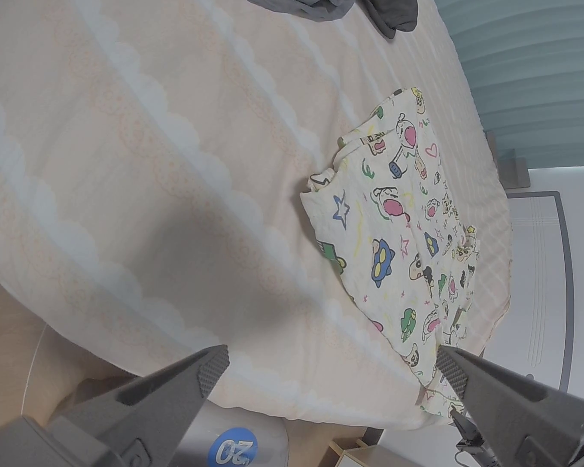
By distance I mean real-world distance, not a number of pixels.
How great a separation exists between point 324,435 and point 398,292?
3.148ft

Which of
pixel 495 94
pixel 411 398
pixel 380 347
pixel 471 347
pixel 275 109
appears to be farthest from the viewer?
pixel 495 94

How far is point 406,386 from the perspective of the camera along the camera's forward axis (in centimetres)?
27.4

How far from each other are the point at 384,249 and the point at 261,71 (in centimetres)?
18.6

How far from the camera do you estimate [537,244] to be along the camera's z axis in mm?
802

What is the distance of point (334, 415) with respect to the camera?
0.198m

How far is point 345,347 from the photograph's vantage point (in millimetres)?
190

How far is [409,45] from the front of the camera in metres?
0.323

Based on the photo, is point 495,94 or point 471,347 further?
point 495,94

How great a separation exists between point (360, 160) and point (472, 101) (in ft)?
3.854

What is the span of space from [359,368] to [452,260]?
0.335 m

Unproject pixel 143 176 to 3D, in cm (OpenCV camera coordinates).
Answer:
(-7.7, -2.9, 10.5)

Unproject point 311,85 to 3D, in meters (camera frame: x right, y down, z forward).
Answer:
(0.013, -0.128, 0.173)

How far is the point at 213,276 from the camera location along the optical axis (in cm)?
12.7

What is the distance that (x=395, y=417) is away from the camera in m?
0.271

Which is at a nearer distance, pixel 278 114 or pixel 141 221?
pixel 141 221

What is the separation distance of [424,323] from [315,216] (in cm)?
26.7

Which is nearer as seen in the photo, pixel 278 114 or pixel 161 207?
pixel 161 207

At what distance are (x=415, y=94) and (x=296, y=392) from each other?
40.0 centimetres

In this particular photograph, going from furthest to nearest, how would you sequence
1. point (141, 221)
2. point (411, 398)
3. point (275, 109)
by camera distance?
point (411, 398) > point (275, 109) > point (141, 221)

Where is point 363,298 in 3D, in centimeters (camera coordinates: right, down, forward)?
(6.5, 6.1, 19.4)

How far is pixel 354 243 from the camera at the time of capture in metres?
0.161

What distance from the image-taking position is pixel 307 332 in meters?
0.165
